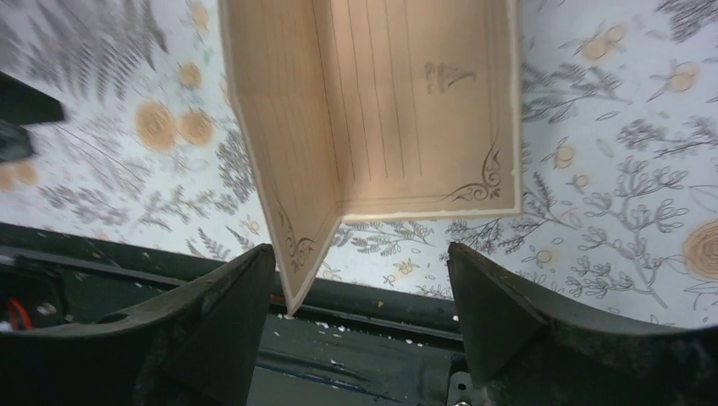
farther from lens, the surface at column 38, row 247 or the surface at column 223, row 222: the surface at column 38, row 247
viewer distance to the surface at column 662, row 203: 21.7 centimetres
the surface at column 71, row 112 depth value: 32.2 centimetres
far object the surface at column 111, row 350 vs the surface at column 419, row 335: the surface at column 419, row 335
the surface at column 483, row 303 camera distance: 10.7 centimetres
